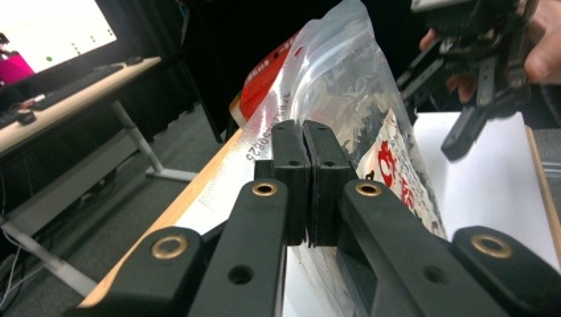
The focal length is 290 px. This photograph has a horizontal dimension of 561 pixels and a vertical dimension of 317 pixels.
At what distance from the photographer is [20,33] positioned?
1286 mm

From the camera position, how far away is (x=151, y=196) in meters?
1.824

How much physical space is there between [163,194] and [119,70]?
0.767 meters

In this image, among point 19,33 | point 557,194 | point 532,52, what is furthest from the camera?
point 19,33

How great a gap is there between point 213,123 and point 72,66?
820 mm

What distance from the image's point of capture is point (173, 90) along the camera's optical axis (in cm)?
255.5

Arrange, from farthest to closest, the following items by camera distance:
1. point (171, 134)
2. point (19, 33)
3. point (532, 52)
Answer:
point (171, 134) > point (19, 33) > point (532, 52)

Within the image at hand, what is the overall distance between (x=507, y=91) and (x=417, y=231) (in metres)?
0.214

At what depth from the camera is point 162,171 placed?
1.950 metres

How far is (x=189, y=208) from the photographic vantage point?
20.59 inches

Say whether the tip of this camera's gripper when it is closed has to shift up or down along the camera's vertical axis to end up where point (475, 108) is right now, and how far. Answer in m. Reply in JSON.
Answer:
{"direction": "up", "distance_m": 0.033}

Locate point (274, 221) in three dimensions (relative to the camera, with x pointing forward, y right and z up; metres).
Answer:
(0.066, -0.001, -0.014)

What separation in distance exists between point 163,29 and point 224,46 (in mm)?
1171

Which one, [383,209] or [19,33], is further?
[19,33]

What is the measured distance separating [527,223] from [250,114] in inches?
14.08

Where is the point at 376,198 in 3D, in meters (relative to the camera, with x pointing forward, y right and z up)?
(0.074, 0.025, -0.010)

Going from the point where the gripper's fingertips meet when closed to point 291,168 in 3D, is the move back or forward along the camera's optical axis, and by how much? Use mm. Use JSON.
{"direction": "back", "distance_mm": 22}

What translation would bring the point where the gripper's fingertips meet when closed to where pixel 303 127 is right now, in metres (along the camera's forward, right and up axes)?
(0.015, 0.005, 0.009)

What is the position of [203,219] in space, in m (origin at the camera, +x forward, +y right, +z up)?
(0.488, -0.132, -0.104)

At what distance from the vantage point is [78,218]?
184.5 cm

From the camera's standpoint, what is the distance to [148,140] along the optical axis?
240.7cm

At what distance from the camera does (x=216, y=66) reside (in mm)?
1335

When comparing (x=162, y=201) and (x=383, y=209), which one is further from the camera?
(x=162, y=201)

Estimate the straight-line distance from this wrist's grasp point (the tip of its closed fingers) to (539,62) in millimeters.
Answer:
227

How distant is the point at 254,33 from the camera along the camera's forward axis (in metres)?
1.160

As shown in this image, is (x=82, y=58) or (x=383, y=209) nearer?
(x=383, y=209)

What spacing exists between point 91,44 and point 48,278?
125.9 cm
